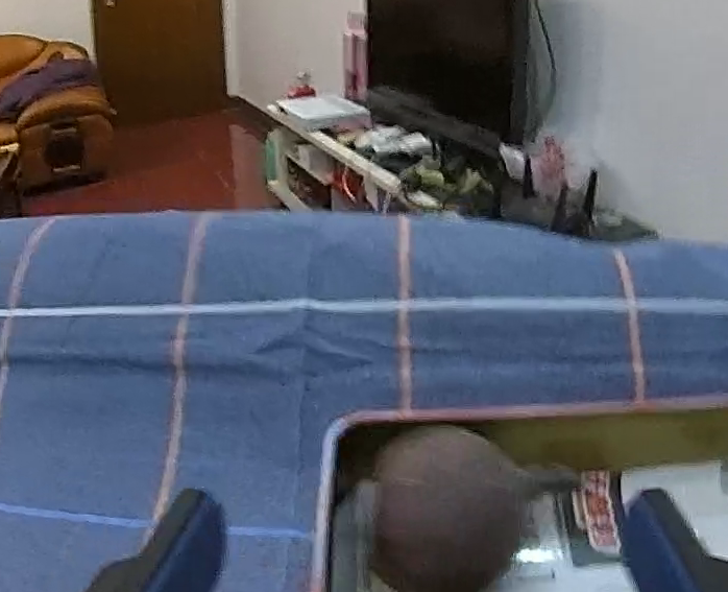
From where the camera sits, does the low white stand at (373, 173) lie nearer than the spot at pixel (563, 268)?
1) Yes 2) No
2) No
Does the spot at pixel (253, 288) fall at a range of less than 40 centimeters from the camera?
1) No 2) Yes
2) Yes
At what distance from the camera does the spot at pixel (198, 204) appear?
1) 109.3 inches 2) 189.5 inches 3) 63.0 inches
1) 109.3 inches
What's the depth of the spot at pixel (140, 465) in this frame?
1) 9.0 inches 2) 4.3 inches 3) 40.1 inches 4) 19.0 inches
1) 9.0 inches
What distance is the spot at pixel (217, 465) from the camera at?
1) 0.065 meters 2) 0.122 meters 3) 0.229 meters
3) 0.229 meters
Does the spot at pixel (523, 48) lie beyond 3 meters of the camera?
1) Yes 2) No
2) No
